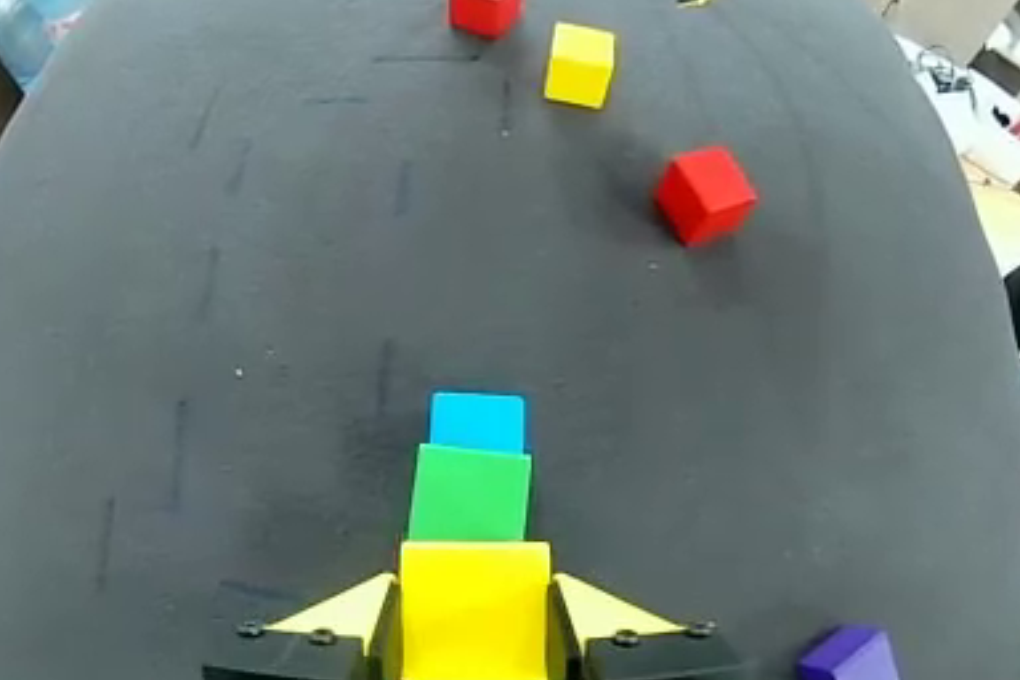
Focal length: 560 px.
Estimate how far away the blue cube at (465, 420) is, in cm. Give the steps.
True size ≈ 3.1 cm
Endpoints: (430, 418), (525, 424)
Size in pixels = √((525 - 430)² + (424 - 418)²) = 95 px
Depth = focal length · true size / size in pixels = 560 · 3.1 / 95 = 18.3 cm
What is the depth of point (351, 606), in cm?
9.4
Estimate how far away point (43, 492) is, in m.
0.20
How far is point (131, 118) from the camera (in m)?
0.26
